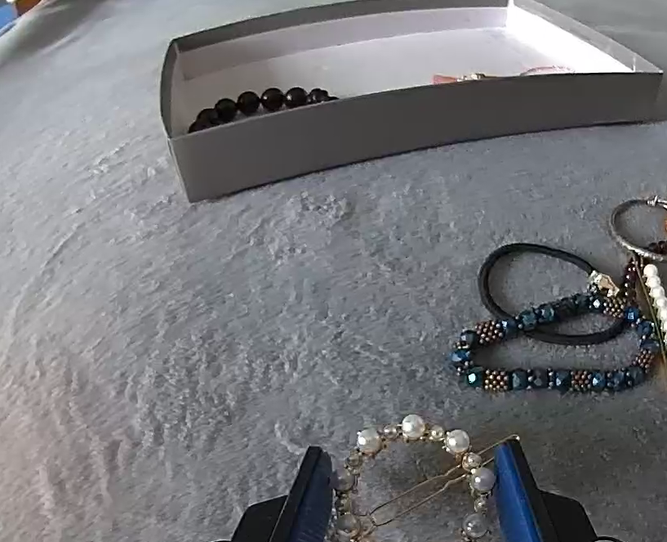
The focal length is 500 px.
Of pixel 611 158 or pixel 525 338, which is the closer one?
pixel 525 338

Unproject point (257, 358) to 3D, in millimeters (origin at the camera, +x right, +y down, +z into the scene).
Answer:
(-25, 28, 163)

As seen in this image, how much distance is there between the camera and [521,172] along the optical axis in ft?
0.752

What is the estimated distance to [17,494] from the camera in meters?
0.130

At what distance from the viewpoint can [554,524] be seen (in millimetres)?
74

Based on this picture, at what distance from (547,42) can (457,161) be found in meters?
0.212

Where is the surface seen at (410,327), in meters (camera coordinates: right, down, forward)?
(0.026, 0.019, 0.166)

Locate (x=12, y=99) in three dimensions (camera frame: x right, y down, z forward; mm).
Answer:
(-319, -175, 401)

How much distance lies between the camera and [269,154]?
22.4cm

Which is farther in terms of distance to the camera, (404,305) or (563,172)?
(563,172)

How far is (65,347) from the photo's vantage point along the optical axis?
17.5 centimetres

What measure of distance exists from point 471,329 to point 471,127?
126 mm

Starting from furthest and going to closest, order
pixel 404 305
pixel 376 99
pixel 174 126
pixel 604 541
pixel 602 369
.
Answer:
pixel 174 126
pixel 376 99
pixel 404 305
pixel 602 369
pixel 604 541

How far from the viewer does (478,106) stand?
0.236 meters

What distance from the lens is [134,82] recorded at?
1.230ft

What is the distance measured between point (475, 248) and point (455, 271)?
0.053 ft

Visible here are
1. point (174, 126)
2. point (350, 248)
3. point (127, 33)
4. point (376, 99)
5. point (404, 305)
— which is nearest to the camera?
point (404, 305)

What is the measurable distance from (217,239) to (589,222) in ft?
0.528

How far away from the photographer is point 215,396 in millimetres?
153

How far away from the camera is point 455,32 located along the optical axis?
1.268ft

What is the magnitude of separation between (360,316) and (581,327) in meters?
0.078

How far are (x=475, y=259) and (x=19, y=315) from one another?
19.5cm

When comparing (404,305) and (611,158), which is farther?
(611,158)
